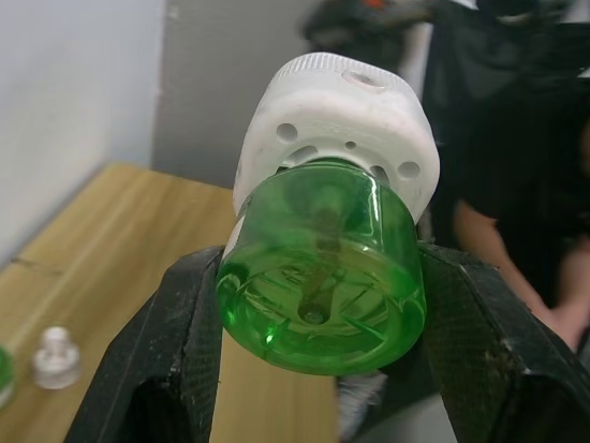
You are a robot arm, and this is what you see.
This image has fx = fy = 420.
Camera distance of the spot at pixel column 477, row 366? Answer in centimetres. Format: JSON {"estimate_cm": 6.8}
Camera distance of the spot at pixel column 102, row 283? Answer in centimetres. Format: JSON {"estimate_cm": 35.7}
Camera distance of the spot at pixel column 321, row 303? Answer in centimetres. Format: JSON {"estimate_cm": 8.3}
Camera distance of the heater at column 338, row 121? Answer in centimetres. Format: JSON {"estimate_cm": 9.7}
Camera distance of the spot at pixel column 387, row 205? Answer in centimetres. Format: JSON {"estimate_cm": 8.8}
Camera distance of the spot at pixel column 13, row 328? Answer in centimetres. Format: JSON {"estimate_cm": 29.6}
